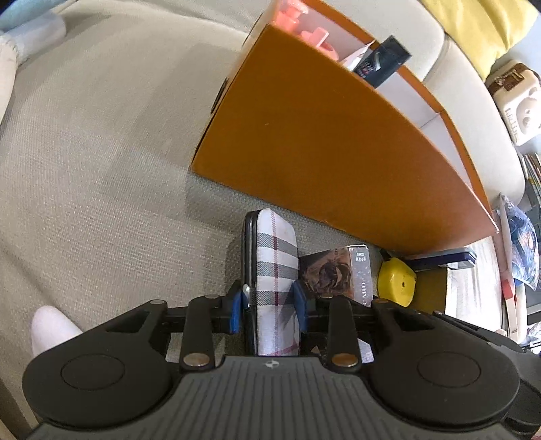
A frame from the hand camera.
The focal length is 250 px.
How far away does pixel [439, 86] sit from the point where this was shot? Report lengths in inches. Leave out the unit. 16.0
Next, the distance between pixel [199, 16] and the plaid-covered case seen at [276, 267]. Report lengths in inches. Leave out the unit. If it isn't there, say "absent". 16.0
